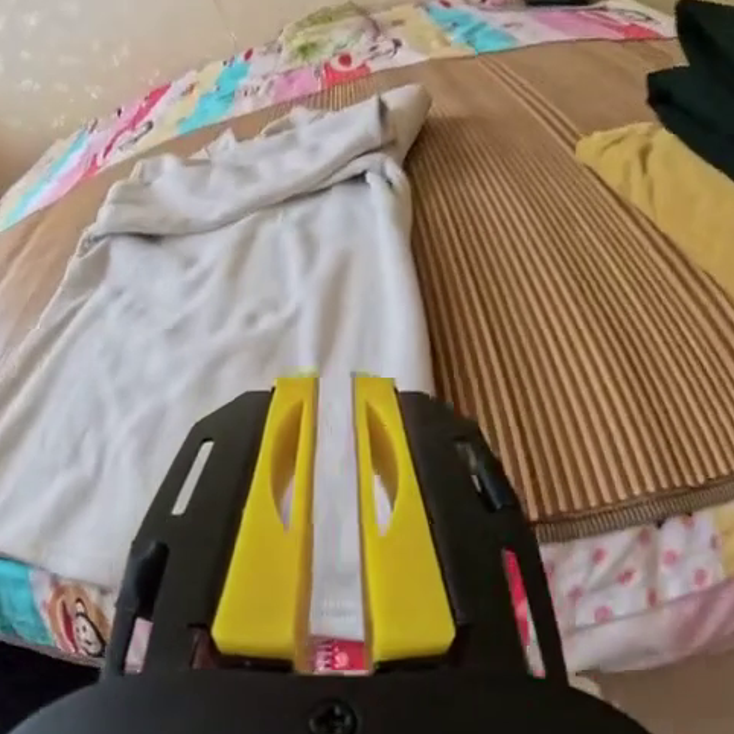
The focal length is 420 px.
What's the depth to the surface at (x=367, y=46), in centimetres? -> Approximately 81.2 cm.
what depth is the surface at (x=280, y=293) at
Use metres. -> 0.323 m, roughly.
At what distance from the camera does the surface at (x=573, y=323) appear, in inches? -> Roughly 10.1 in from the viewpoint.
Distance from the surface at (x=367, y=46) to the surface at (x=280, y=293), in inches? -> ~32.6 in
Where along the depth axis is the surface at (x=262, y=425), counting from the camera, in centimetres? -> The camera is 9.8 cm from the surface at (x=262, y=425).
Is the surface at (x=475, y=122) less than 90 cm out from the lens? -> yep
